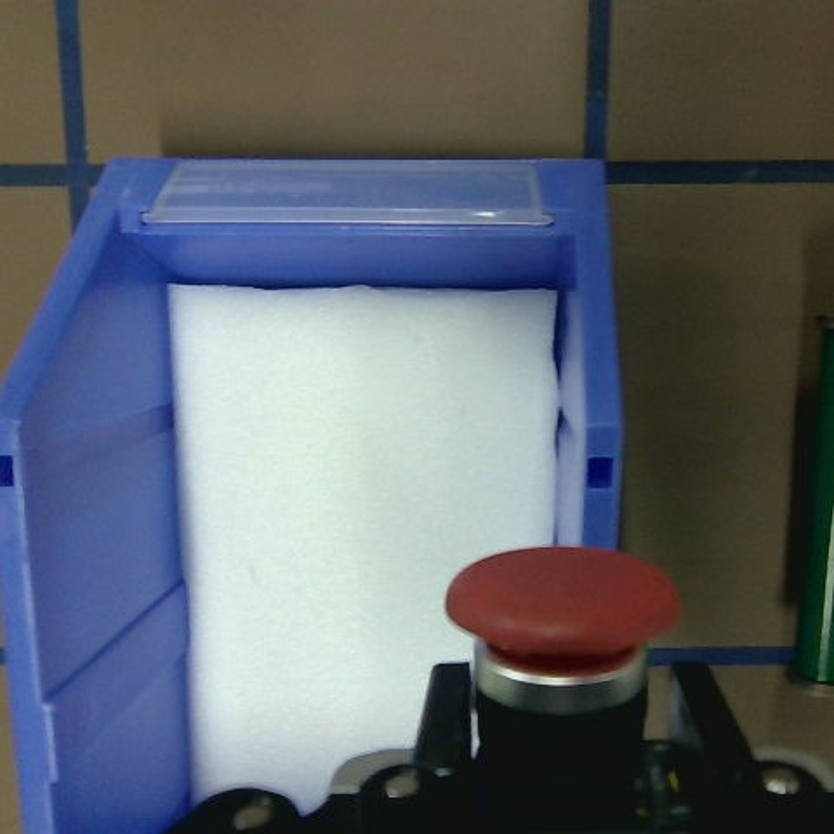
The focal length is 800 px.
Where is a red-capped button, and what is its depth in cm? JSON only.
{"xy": [558, 603], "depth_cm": 14.5}
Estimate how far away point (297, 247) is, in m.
0.315
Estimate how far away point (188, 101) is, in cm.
37.1
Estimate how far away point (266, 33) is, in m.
0.364
